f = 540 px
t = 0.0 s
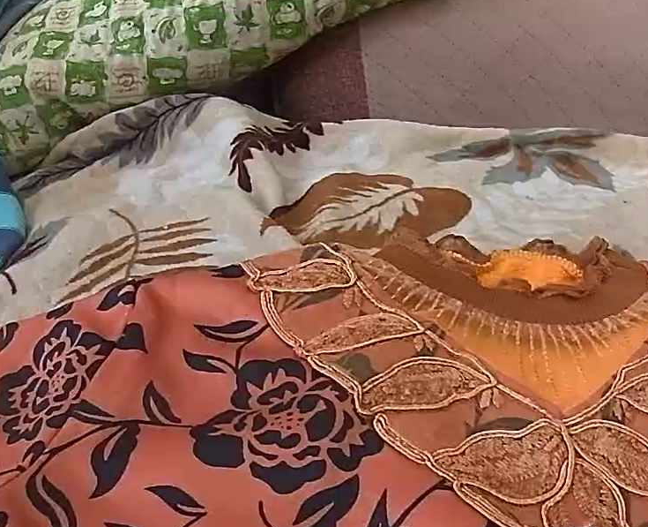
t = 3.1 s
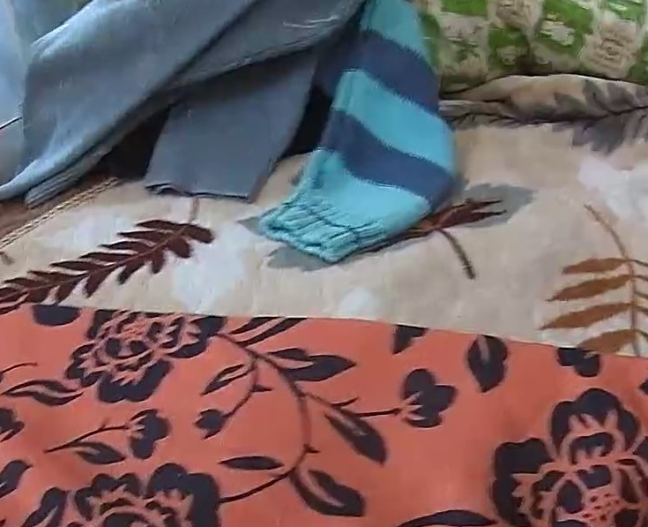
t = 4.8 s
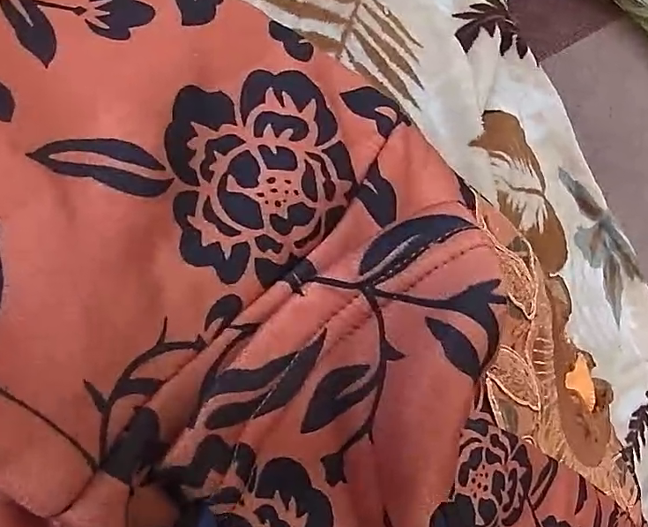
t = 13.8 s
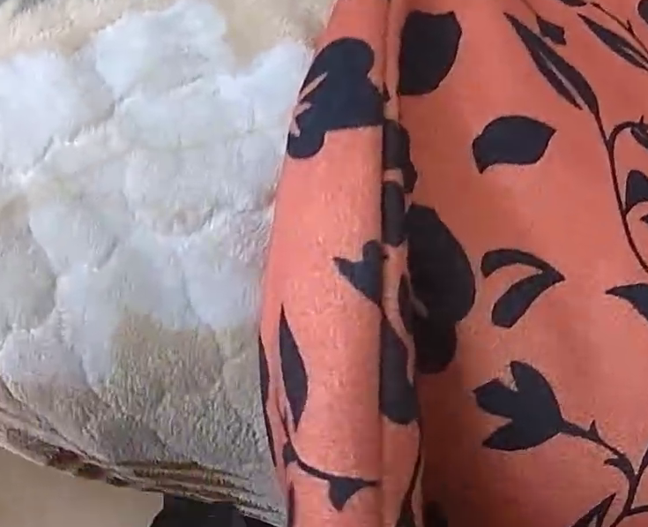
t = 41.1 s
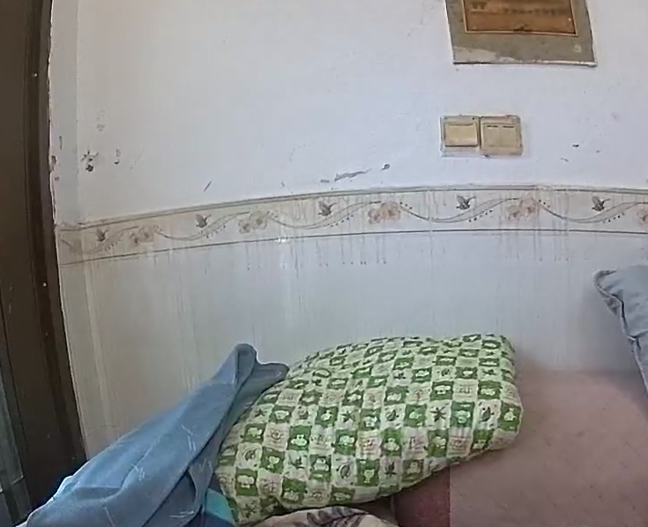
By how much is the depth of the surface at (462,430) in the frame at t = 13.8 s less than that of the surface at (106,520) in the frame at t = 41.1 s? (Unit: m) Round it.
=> 0.55 m
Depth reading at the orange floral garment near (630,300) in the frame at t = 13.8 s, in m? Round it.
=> 0.11 m
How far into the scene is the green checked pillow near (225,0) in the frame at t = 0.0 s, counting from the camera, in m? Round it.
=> 0.45 m
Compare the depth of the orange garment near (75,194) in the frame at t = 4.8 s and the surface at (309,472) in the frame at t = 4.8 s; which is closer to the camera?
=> The orange garment near (75,194) in the frame at t = 4.8 s
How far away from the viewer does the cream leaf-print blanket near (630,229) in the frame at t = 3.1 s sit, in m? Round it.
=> 0.29 m
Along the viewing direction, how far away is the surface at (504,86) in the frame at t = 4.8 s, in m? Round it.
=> 0.38 m
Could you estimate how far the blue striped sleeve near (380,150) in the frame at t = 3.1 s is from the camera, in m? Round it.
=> 0.34 m
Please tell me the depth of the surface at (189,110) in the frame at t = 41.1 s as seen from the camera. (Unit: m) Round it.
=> 1.28 m
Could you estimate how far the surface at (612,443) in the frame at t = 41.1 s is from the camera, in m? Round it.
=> 0.81 m
